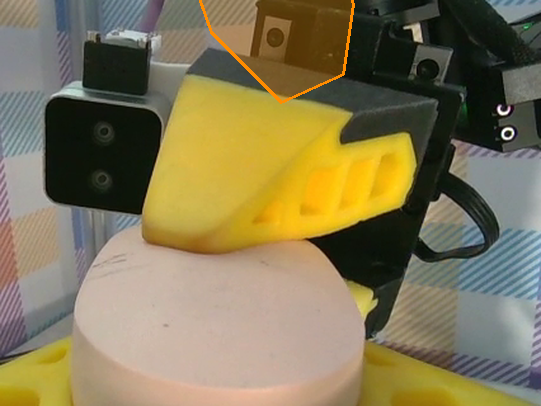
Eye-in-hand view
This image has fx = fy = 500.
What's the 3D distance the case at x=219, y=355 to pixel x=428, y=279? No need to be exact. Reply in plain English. ~67 cm
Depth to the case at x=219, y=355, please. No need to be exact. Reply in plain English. I'd say 6 cm.
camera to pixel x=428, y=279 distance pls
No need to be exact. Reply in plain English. Approximately 69 cm.
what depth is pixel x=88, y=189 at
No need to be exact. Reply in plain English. Close to 17 cm.
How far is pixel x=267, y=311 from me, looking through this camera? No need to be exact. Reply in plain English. Roughly 7 cm from the viewpoint.
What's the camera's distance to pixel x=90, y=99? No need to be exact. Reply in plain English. Pixel x=90, y=99 sits about 16 cm away.
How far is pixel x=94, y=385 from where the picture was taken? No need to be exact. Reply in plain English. Roughly 6 cm.
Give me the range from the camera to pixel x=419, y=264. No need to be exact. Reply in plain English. Its depth is about 69 cm.
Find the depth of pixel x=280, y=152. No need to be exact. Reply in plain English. Roughly 8 cm.
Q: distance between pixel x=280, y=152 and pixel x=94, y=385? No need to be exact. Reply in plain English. Straight line: 5 cm.
